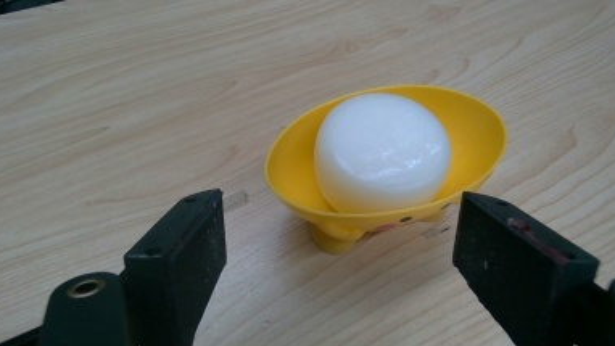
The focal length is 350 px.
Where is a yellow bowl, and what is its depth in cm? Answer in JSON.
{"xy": [472, 124], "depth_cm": 19.2}
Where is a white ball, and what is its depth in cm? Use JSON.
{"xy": [382, 144], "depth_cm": 16.0}
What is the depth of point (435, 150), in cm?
16.1
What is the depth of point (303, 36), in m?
0.305
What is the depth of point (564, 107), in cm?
26.7
